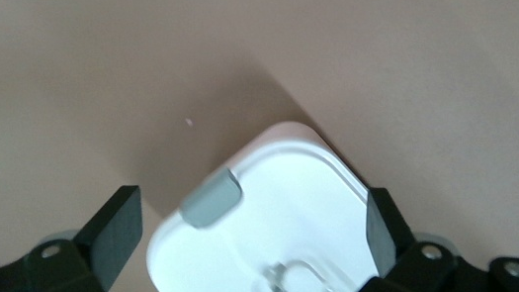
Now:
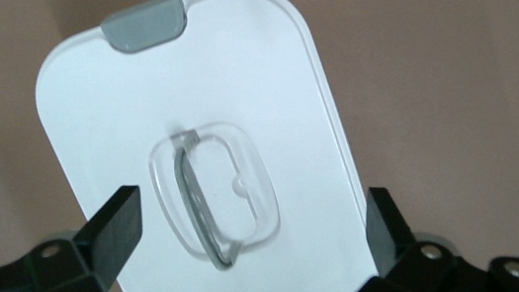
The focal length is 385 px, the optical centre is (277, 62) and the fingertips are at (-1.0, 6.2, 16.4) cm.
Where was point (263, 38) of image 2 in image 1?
[304, 180]
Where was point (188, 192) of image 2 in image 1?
out of view
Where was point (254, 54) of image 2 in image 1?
[303, 194]
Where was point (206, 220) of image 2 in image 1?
out of view
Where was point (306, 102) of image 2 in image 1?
[355, 212]
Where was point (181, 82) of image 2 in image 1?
[256, 233]
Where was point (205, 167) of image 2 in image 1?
[297, 287]
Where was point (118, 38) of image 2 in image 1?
[198, 220]
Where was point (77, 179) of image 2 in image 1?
out of view
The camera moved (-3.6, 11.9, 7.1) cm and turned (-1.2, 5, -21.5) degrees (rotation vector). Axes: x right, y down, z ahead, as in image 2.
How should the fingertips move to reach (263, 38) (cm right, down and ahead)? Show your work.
In image 1: (304, 180)
Lens distortion: small
Corrected for the turn = (304, 180) rotated by (1.2, -5, 21.5) degrees = (228, 167)
Parallax in y = 167 - 38 = 129 px
Pixels from centre = 167 - 62 = 105 px
Depth = (focal length * move down - pixels from centre * move ahead) / parallax = (385 * 11.9 - 105 * 7.1) / 129 = (4581.5 - 745.5) / 129 = 3836 / 129 = 29.7 cm
Right of the camera = (x - centre x) * depth / focal length = (263 - 277) * 29.7 / 385 = -1.1 cm
Down from the camera = (y - centre y) * depth / focal length = (38 - 62) * 29.7 / 385 = -1.9 cm
From the fingertips = (right, down, depth) - fingertips = (-1.1, -1.9, 29.7) - (-1.0, 6.2, 16.4) = (-0.1, -8.1, 13.3) cm
Is that point where the fingertips would close? no
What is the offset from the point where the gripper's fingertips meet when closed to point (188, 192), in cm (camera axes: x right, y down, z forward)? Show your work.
In image 1: out of view, so can't triangulate
Depth ~ 30.9 cm
Right of the camera = (x - centre x) * depth / focal length = (188 - 277) * 30.9 / 385 = -7.1 cm
Down from the camera = (y - centre y) * depth / focal length = (192 - 62) * 30.9 / 385 = 10.4 cm
From the fingertips = (right, down, depth) - fingertips = (-7.1, 10.4, 30.9) - (-1.0, 6.2, 16.4) = (-6.1, 4.2, 14.5) cm
Is that point where the fingertips would close? no
